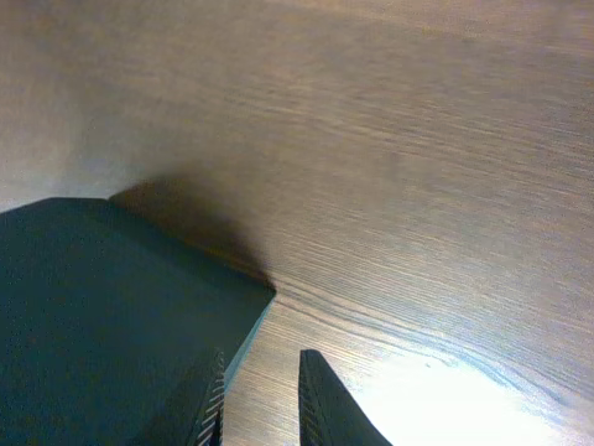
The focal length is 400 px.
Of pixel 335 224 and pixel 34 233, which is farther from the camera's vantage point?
pixel 335 224

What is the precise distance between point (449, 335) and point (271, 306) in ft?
0.527

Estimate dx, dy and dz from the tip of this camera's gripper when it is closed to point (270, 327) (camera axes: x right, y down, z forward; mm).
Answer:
(-17, 66, 292)

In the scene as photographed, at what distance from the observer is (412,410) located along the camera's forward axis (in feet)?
1.231

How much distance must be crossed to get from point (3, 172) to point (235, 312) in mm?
320

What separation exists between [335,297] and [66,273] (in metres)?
0.228

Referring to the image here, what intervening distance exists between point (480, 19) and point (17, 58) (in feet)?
1.496

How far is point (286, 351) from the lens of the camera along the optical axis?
1.268ft

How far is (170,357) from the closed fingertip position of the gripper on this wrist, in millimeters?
160

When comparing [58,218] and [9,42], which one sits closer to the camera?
[58,218]

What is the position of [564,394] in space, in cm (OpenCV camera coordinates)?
(22.5, 14.5, 35.8)

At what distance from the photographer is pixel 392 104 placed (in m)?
0.360

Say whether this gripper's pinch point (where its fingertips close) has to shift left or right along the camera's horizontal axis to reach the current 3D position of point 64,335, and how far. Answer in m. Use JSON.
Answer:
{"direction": "left", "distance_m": 0.118}

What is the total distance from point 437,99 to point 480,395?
26.1 centimetres

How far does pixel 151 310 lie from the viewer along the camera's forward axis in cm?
26.5

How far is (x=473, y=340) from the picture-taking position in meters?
0.364

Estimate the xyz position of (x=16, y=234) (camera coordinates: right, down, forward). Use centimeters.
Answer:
(-20.4, 0.9, 27.3)

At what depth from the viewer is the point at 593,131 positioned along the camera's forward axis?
34.2 cm

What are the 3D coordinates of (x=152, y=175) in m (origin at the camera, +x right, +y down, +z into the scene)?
(-0.145, -0.048, 0.392)

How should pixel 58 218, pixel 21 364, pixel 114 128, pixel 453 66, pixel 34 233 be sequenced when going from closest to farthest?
1. pixel 21 364
2. pixel 34 233
3. pixel 58 218
4. pixel 453 66
5. pixel 114 128

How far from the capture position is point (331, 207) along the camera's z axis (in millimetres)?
372

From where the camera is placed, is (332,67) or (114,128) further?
(114,128)

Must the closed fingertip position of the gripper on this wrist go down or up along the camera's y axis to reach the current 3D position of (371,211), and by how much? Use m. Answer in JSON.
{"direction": "up", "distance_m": 0.045}

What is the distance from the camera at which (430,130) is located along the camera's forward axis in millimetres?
357

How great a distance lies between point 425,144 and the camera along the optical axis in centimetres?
35.9

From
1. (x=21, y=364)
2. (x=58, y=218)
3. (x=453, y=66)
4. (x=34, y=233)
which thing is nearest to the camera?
(x=21, y=364)

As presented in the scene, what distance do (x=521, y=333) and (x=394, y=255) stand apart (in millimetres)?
124
